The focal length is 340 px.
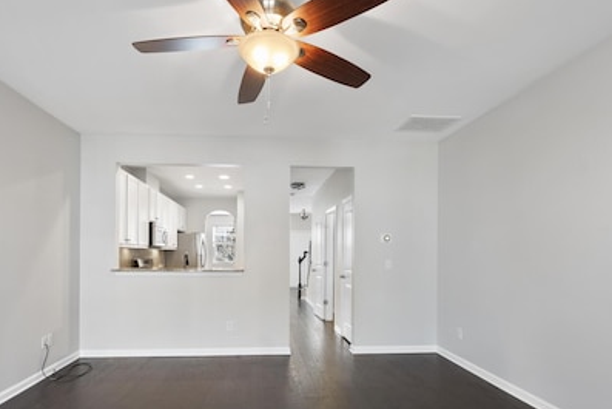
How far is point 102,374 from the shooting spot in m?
2.90

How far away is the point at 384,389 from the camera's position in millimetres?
2862

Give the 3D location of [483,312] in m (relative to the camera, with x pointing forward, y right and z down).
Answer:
(3.30, 1.66, 1.06)

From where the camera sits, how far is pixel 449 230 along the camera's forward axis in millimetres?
3951

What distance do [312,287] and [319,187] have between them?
2243 mm

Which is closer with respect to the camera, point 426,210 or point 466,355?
point 466,355

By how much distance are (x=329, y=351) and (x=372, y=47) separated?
126 inches

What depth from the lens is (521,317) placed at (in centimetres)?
286

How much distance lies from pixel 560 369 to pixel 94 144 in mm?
4689

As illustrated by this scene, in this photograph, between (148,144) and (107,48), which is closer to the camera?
(107,48)

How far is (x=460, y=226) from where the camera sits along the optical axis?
3.77m

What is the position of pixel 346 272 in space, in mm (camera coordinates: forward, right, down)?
(4698, 520, 984)

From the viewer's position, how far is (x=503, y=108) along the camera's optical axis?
330 cm

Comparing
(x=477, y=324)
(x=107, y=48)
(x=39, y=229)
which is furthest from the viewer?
(x=477, y=324)

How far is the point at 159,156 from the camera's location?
3.73m

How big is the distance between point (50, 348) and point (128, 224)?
1.55m

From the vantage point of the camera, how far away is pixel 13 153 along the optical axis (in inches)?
103

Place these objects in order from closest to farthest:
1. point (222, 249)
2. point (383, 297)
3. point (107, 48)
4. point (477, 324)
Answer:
point (107, 48), point (477, 324), point (383, 297), point (222, 249)

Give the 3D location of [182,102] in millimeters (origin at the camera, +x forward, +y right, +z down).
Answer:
(2979, -1083, -840)

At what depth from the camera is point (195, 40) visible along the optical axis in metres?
1.71

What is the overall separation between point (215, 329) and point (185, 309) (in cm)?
40

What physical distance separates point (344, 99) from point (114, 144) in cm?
253

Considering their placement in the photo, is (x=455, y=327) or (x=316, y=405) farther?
(x=455, y=327)
